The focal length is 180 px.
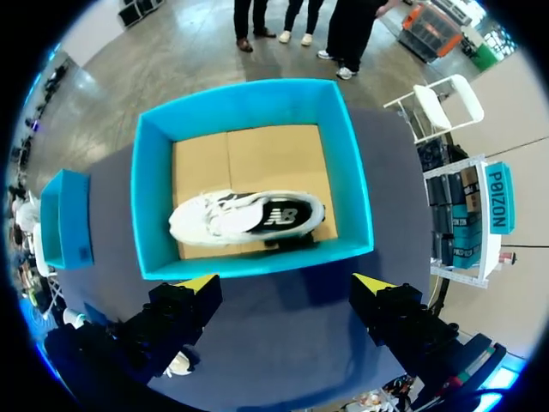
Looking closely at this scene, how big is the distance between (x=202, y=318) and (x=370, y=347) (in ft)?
1.784

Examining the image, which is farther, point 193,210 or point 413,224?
point 413,224

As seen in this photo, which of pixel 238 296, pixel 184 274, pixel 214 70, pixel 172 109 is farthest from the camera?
pixel 214 70

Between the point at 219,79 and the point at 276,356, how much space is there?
1.831 metres

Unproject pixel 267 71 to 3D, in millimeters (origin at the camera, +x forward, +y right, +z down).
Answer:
(1226, -169, -1216)

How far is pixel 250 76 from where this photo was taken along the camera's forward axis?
1211 millimetres

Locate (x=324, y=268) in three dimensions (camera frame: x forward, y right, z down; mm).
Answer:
(379, 84, 126)

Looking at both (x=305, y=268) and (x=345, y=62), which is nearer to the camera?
(x=305, y=268)

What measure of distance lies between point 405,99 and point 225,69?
1809 millimetres

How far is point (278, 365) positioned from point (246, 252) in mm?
335

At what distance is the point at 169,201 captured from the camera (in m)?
0.337

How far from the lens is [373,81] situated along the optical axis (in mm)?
1311

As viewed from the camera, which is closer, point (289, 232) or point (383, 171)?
point (289, 232)

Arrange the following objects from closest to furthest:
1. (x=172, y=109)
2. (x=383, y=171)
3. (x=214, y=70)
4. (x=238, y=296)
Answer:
(x=172, y=109)
(x=238, y=296)
(x=383, y=171)
(x=214, y=70)

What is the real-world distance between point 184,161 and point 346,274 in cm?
45.3

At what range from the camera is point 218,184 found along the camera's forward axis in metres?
0.364

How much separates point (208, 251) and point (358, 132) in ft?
1.491

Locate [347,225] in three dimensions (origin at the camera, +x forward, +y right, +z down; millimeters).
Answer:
(319, 113, 26)

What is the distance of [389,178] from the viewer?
1.336 ft

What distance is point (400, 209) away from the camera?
40.6 cm

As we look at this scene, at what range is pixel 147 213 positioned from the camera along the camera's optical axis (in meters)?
0.253

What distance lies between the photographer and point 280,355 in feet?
1.173

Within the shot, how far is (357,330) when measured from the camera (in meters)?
0.379
